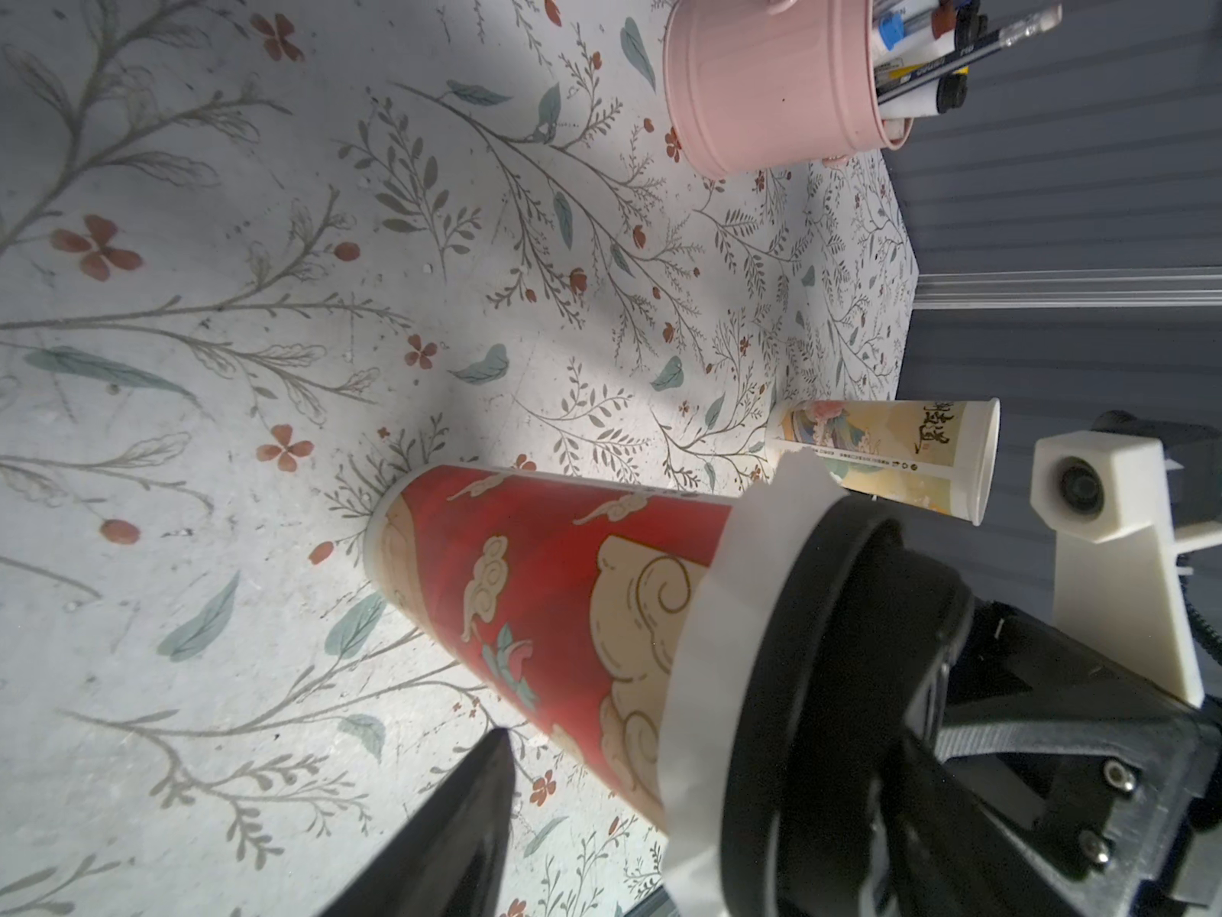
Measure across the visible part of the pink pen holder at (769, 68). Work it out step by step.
True size: about 11.1 cm
Edges: (667, 94), (871, 62)
Apparent size = sqrt((871 - 667)^2 + (94 - 62)^2) = 206 px
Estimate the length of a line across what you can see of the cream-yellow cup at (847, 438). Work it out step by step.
True size: about 16.9 cm
Edges: (767, 426), (993, 462)
Apparent size = sqrt((993 - 767)^2 + (462 - 426)^2) = 229 px
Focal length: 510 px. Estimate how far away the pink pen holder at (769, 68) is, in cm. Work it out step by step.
Depth = focal length * true size / apparent size = 510 * 11.1 / 206 = 27.5 cm
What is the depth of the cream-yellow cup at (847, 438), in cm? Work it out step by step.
Depth = focal length * true size / apparent size = 510 * 16.9 / 229 = 37.6 cm
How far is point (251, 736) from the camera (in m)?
0.17
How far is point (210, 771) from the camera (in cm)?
16.2
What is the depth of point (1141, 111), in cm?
47.6
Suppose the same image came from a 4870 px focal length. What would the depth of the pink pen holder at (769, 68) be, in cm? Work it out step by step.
Depth = focal length * true size / apparent size = 4870 * 11.1 / 206 = 262.4 cm
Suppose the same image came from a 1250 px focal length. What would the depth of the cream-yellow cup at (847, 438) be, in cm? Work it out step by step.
Depth = focal length * true size / apparent size = 1250 * 16.9 / 229 = 92.2 cm
